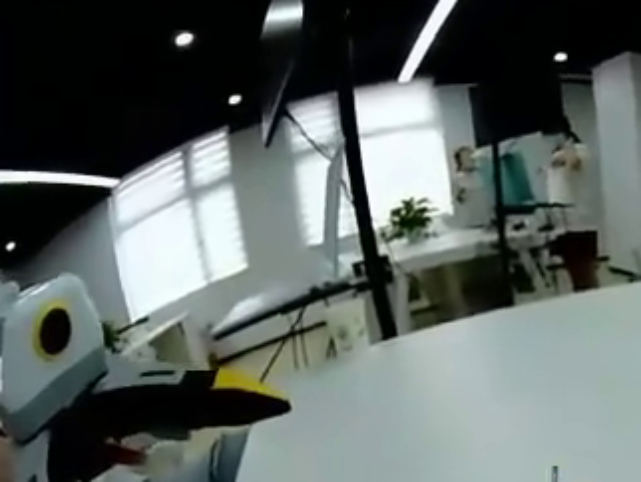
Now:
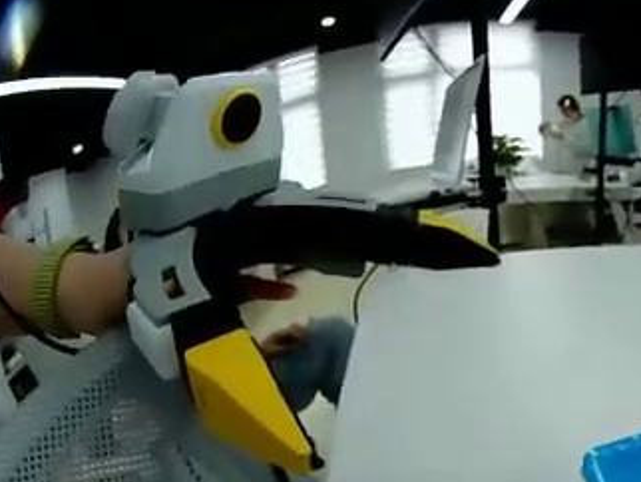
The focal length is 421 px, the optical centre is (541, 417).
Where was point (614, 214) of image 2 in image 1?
[523, 262]
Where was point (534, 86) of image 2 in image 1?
[437, 143]
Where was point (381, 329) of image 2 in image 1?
[267, 444]
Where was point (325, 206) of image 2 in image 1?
[143, 384]
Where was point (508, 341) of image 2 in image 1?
[373, 445]
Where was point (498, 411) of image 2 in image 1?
out of view
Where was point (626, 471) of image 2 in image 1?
out of view
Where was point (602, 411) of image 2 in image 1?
out of view
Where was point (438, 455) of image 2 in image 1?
out of view
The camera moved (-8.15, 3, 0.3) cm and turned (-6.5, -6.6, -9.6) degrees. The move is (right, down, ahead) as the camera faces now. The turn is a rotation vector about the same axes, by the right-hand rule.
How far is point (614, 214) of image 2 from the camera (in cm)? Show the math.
Match in image 1: (523, 262)
Lens distortion: too large to triangulate
Estimated depth: about 204.8 cm
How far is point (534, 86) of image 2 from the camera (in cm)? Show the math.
Match in image 1: (437, 143)
Lens distortion: too large to triangulate
Estimated depth: about 308.9 cm
